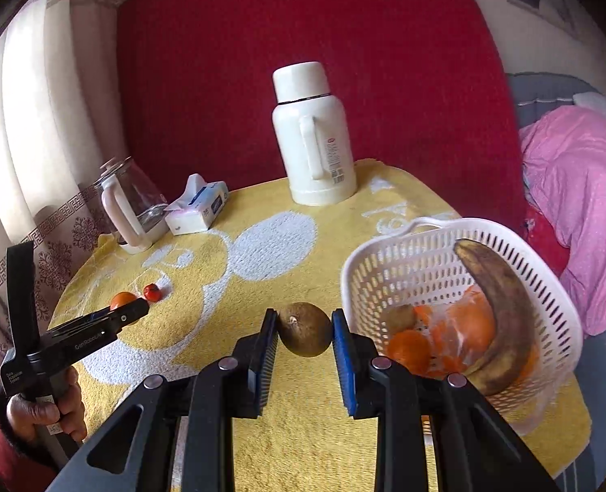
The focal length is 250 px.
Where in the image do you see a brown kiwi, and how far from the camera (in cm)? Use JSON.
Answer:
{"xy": [305, 329], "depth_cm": 11.1}

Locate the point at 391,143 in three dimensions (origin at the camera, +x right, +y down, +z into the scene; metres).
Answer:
(0.323, -0.377, 0.822)

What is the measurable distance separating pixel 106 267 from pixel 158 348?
0.35 m

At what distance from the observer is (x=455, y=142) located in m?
0.77

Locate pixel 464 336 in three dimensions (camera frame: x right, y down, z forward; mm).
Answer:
(112, 61, 138)

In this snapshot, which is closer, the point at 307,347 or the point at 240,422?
the point at 307,347

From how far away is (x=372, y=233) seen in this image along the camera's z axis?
32.9cm

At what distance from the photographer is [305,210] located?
42.0 centimetres

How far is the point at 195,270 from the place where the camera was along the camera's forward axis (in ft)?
1.13

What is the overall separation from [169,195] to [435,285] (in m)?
1.13

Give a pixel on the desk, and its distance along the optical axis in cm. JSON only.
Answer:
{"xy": [265, 248], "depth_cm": 34.7}

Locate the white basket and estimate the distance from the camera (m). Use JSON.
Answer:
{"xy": [391, 261], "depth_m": 0.206}

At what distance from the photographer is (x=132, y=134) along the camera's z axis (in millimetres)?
890

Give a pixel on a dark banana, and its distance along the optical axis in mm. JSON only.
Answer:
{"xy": [504, 313], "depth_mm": 118}

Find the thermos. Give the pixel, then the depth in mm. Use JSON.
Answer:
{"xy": [313, 139], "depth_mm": 332}

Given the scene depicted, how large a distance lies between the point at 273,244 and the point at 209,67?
0.89 metres

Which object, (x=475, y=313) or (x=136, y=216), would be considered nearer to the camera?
(x=475, y=313)

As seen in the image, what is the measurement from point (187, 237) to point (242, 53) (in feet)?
2.59

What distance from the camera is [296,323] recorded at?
0.11m

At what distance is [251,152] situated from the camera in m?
0.91

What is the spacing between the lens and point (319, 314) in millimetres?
117

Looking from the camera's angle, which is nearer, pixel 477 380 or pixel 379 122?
pixel 477 380
